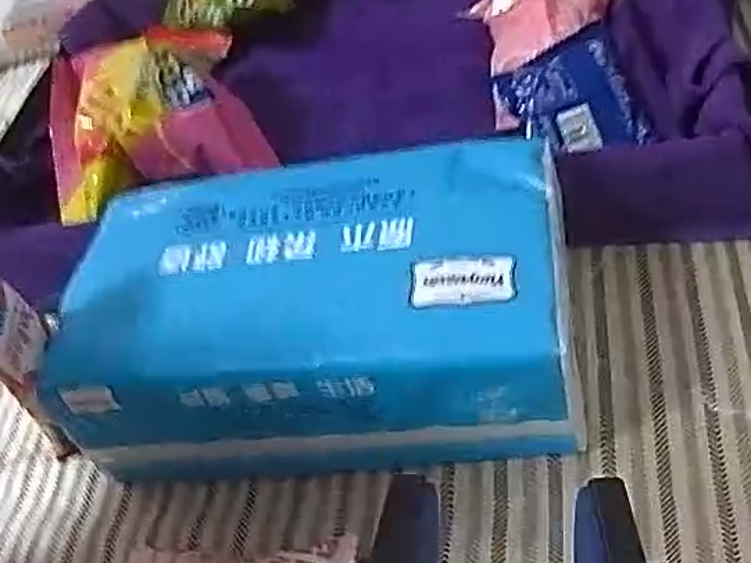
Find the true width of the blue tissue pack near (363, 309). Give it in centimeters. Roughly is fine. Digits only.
9
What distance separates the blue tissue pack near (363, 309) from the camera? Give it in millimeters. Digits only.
220
